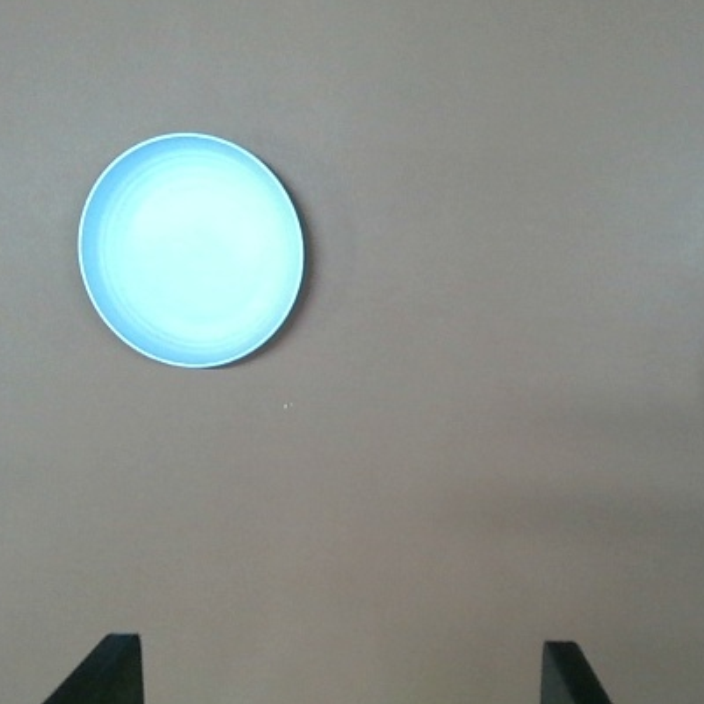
Does the width of the light blue plate at (191, 232) exceed 9 centimeters? Reply YES or NO. Answer: YES
Let me know the depth of the light blue plate at (191, 232). Answer: 60.2 centimeters
